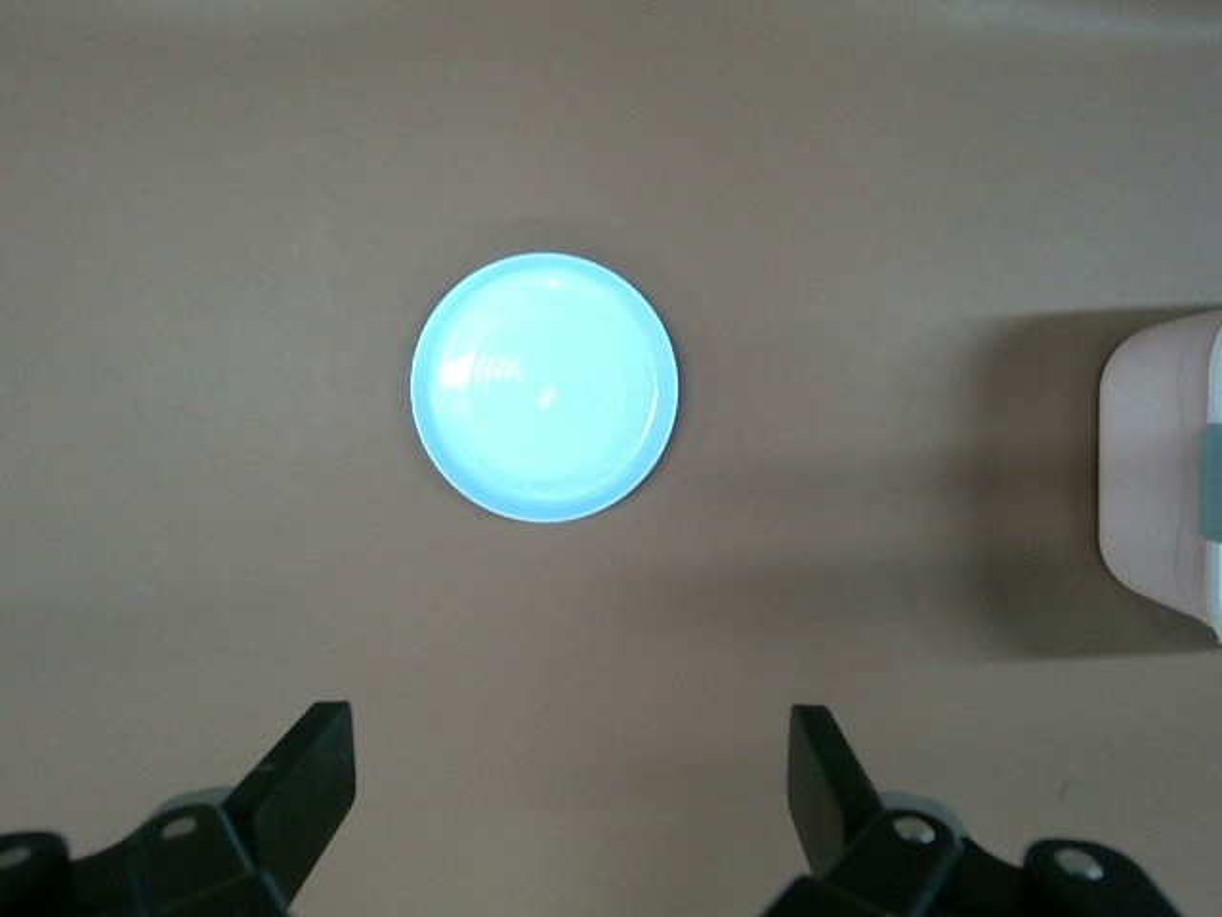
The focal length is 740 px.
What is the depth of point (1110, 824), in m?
0.566
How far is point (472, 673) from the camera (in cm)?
54.7
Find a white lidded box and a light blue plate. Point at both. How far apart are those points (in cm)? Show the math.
White lidded box: at (1165, 480), depth ≈ 45.7 cm
Light blue plate: at (543, 388), depth ≈ 52.7 cm
Gap in the image plane ≈ 39.9 cm
Depth gap = 52.7 - 45.7 = 7.0 cm
Straight-line distance = sqrt(gap in the image plane^2 + depth gap^2) = sqrt(39.9^2 + 7.0^2) = 40.5 cm
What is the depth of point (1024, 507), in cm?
54.5
